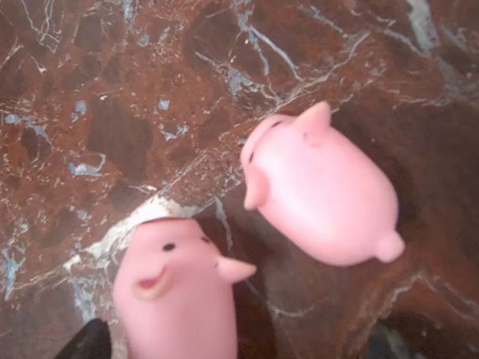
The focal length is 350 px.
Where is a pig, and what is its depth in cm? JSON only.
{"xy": [172, 285], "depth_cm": 8.4}
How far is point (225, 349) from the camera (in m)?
0.088
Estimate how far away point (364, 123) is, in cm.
11.4
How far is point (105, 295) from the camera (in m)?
0.122
